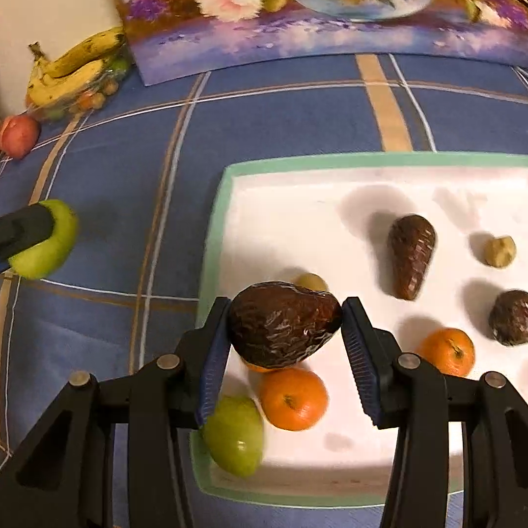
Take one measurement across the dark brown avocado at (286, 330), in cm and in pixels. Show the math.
Actual size ≈ 3.1 cm
Endpoints: (279, 281), (291, 366)
Size in pixels = √((291 − 279)² + (366 − 281)²) = 86 px
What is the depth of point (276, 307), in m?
0.099
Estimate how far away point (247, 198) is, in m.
0.241
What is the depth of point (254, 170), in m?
0.228
